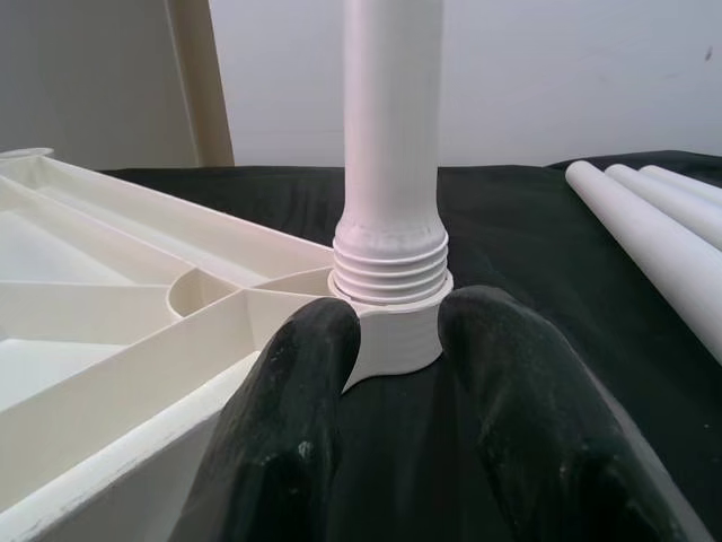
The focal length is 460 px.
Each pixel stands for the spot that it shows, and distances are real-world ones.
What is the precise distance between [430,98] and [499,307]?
0.089 metres

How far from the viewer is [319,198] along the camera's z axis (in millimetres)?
412

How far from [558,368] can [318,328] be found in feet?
0.128

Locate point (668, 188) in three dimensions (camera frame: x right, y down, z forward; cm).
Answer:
(22.4, -5.6, 32.9)

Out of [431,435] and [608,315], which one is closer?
[431,435]

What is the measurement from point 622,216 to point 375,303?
0.701ft

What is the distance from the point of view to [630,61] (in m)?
0.420

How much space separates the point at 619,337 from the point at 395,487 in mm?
132

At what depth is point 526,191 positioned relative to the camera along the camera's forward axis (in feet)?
1.367

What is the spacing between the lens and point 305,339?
2.97 inches

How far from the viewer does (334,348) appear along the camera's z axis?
7.7 cm

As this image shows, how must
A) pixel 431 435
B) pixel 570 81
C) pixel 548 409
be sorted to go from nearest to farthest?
pixel 548 409 → pixel 431 435 → pixel 570 81

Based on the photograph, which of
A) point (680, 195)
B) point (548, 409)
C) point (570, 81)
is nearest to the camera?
point (548, 409)

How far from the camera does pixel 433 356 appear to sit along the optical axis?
0.174 m

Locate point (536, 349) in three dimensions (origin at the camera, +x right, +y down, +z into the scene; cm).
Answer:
(2.6, 1.3, 6.8)

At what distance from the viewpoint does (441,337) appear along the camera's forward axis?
0.105m

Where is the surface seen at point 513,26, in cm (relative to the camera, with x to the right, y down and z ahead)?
(14.1, -21.8, 41.6)

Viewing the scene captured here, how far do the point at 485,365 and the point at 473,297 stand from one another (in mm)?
20

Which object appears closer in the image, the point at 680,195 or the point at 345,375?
the point at 345,375

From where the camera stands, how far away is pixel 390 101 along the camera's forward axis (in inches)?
5.63

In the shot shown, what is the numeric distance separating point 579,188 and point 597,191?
4.0 cm

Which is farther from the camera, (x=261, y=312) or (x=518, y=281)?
(x=518, y=281)

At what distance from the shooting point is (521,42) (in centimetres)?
42.0
